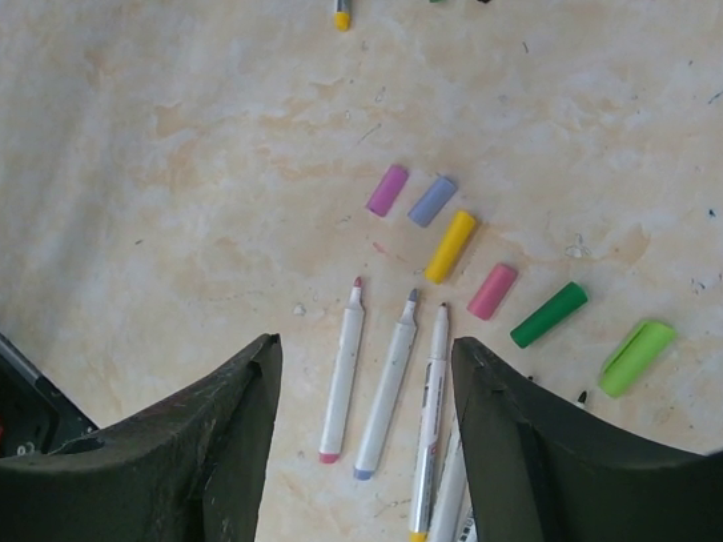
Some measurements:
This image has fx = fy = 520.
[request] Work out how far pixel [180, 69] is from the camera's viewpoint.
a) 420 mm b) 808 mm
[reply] a
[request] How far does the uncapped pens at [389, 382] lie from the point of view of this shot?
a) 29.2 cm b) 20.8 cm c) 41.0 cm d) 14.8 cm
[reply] a
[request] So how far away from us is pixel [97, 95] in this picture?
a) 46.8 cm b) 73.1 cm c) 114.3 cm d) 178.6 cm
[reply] a
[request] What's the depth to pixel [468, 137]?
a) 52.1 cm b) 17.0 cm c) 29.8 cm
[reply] c
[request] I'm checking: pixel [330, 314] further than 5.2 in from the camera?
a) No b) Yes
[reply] b
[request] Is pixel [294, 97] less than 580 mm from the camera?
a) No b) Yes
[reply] b
